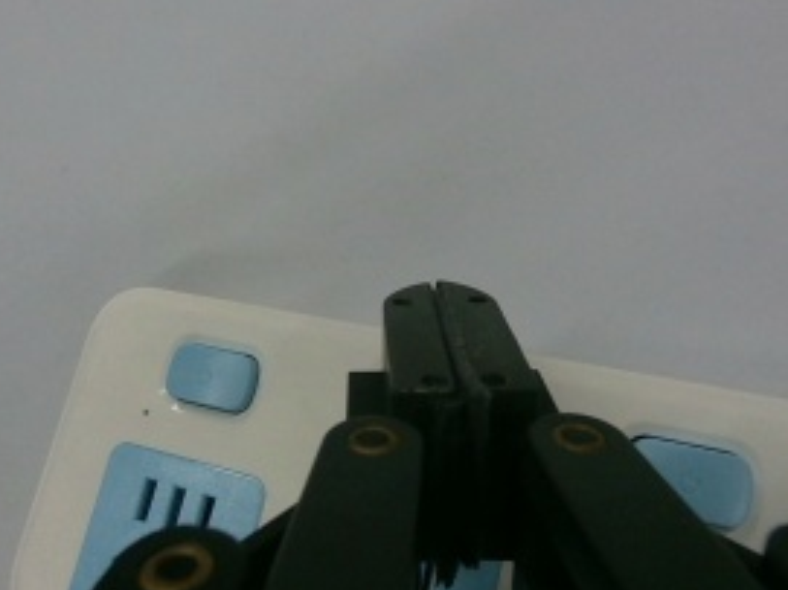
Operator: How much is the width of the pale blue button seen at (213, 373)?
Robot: 0.4 inches
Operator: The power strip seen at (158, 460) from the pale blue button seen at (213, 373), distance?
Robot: 0.8 inches
